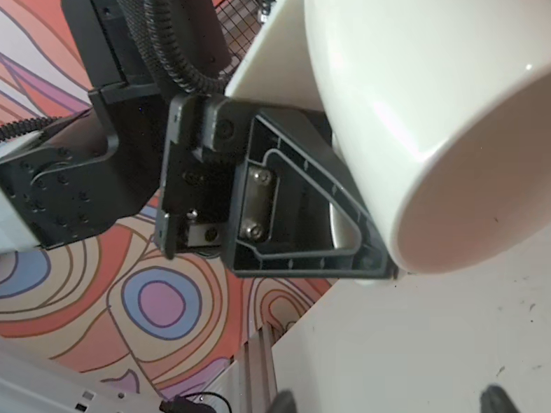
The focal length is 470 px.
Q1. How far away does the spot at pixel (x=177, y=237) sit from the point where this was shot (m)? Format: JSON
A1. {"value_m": 0.213}

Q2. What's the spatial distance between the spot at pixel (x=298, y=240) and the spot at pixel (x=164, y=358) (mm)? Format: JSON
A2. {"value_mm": 665}

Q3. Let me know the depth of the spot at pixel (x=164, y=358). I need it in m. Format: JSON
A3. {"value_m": 0.811}

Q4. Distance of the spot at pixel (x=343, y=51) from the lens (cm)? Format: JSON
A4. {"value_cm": 12.5}

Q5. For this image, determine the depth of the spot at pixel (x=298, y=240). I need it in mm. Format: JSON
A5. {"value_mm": 198}

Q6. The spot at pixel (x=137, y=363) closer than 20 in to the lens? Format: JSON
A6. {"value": false}

